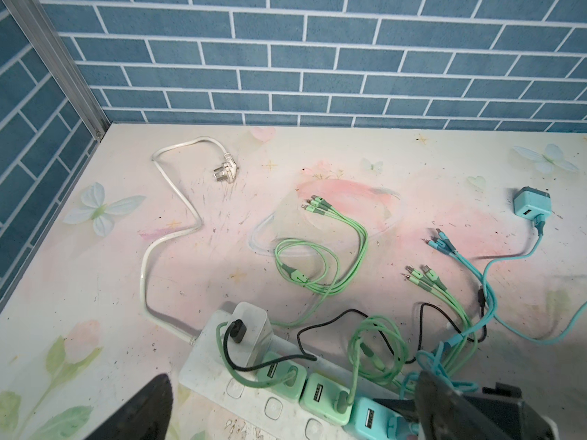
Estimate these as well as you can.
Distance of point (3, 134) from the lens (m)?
0.375 m.

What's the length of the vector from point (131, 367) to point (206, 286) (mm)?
116 mm.

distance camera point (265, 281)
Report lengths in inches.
13.2 in.

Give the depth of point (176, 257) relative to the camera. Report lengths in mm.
353 mm.

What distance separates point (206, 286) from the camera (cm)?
32.9 cm.

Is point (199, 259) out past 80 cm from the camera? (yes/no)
No.

